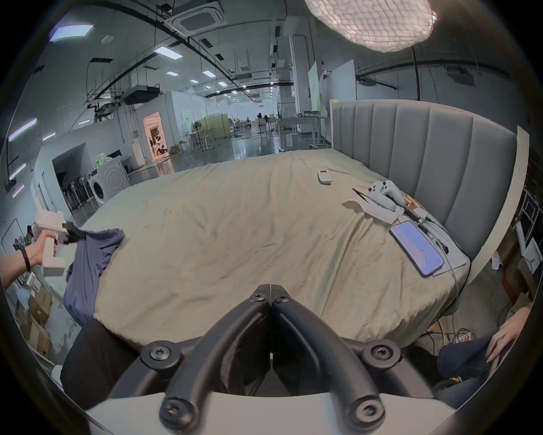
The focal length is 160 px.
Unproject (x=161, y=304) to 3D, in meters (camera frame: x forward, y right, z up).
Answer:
(0.238, -0.219, -0.173)

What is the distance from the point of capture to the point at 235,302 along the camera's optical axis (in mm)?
251

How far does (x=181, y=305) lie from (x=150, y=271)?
5.95 inches

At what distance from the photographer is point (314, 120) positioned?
2.924 metres

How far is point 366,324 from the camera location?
0.608 feet

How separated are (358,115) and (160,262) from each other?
103.1 cm

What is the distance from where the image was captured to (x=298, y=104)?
494.5 centimetres

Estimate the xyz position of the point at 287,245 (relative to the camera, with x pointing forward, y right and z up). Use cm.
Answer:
(35.8, 3.5, -6.2)

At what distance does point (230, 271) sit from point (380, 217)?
412mm

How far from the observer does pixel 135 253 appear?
363 mm

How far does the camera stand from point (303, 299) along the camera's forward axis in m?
0.244

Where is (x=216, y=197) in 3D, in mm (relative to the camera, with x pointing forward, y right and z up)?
(598, -215, 77)

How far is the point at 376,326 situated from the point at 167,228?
59.6cm

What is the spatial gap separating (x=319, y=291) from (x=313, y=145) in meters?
3.732

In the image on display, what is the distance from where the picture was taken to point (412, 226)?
0.326 meters

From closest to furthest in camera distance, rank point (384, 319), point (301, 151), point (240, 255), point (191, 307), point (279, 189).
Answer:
point (384, 319) → point (191, 307) → point (240, 255) → point (279, 189) → point (301, 151)

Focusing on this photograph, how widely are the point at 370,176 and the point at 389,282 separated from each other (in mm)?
531

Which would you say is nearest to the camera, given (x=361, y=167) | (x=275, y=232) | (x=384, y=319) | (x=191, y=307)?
(x=384, y=319)

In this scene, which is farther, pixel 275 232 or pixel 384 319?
pixel 275 232

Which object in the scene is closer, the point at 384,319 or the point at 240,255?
the point at 384,319

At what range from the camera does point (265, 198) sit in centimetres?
54.8

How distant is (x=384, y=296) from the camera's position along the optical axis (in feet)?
0.704

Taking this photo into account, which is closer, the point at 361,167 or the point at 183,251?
the point at 183,251
